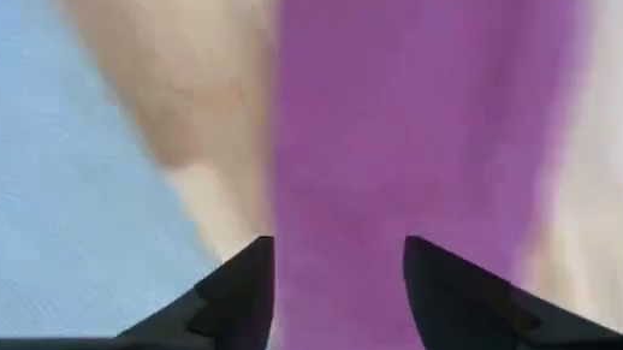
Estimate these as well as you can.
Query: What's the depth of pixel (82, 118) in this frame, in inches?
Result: 6.2 inches
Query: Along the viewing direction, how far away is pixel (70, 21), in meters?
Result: 0.146 meters
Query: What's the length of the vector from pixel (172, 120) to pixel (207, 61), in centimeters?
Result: 2.8 centimeters
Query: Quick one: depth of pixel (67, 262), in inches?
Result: 6.9 inches
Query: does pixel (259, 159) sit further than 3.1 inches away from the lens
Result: Yes
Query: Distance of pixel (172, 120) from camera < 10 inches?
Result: Yes
